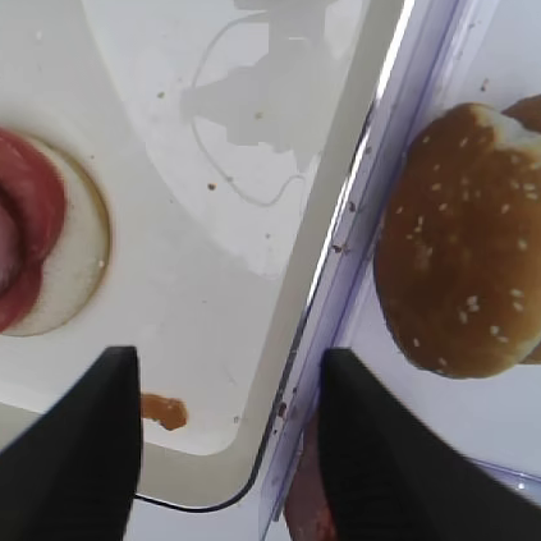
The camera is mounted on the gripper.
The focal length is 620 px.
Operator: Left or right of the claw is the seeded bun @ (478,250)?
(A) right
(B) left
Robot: A
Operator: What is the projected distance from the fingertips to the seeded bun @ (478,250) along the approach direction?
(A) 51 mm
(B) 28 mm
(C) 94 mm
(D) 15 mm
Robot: A
